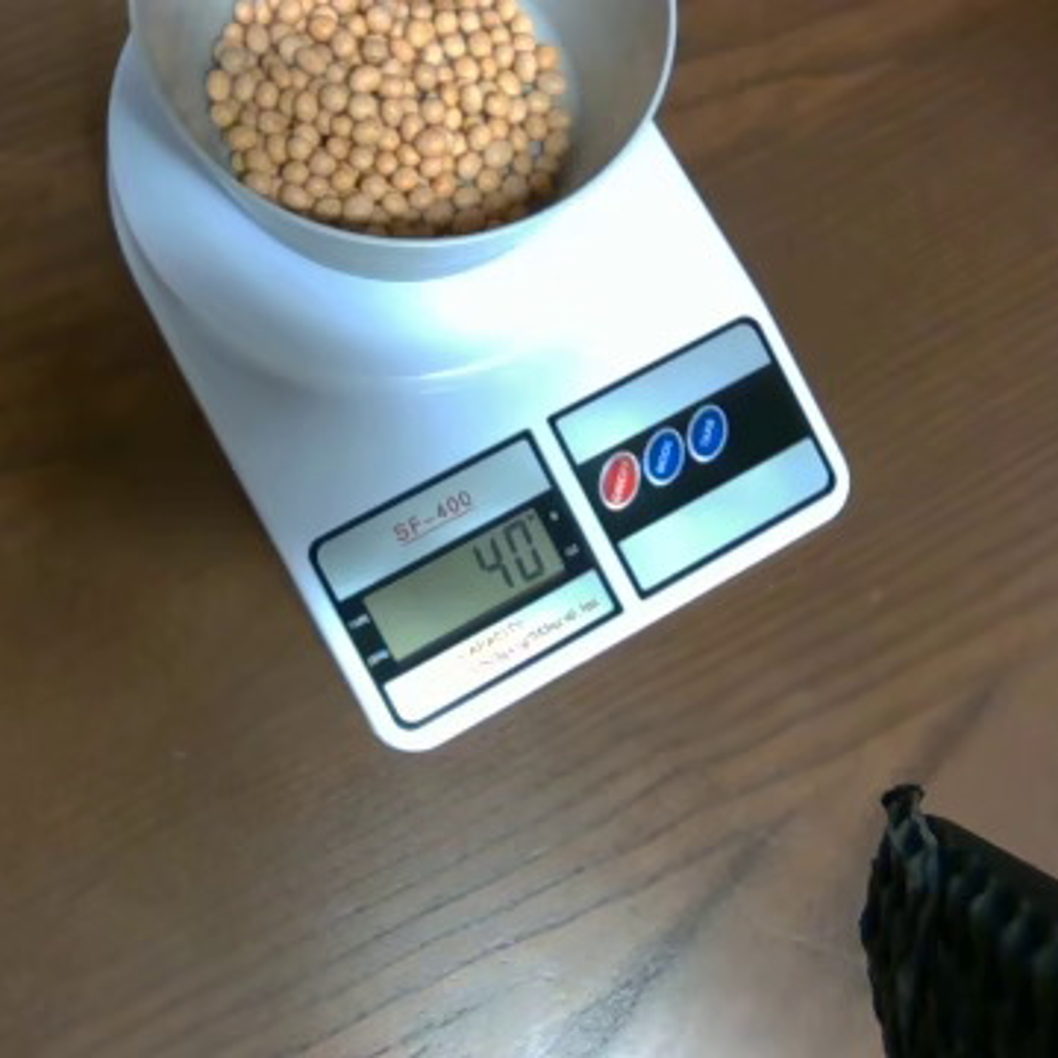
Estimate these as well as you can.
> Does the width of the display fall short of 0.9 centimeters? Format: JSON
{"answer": false}
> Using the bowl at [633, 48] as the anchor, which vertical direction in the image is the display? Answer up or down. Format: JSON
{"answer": "down"}
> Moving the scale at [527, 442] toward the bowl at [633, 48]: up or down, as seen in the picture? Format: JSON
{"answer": "up"}
